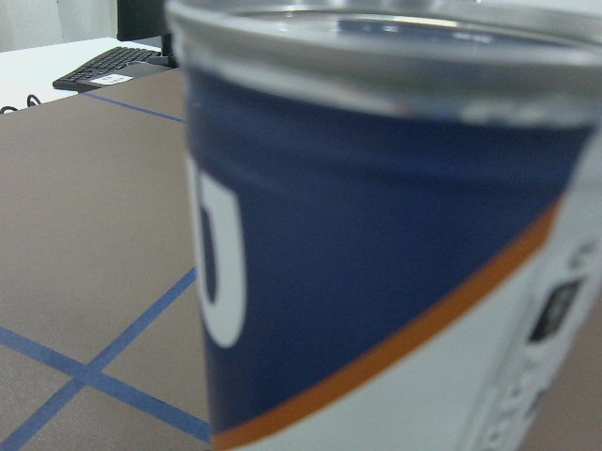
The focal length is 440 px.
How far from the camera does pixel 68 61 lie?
1.211m

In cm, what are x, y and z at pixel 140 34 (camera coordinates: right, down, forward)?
(-34.7, -41.7, 94.1)

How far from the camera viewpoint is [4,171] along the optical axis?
447mm

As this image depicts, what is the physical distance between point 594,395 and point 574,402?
1.9 cm

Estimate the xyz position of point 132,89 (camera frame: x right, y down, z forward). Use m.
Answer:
(-0.279, -0.227, 0.721)

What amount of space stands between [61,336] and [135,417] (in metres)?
0.082

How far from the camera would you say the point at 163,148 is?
537 millimetres

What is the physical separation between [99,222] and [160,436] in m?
0.223

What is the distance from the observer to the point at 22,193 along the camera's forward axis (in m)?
0.414

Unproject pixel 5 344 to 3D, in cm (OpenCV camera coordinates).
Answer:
(-18.1, 7.2, 26.5)

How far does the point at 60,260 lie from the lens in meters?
0.338

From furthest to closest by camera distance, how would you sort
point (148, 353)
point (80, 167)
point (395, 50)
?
1. point (80, 167)
2. point (148, 353)
3. point (395, 50)

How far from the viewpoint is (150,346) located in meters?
0.277

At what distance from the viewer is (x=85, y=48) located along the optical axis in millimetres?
1359

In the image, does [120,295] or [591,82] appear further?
[120,295]

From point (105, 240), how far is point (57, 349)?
12.0cm

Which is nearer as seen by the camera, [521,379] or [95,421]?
[521,379]

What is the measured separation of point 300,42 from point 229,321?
0.109 m

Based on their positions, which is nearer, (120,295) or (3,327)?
(3,327)

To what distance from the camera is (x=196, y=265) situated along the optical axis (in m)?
0.352

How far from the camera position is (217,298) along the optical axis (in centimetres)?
18.0

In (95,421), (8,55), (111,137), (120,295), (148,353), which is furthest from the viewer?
(8,55)

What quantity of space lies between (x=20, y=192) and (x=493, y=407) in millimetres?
434
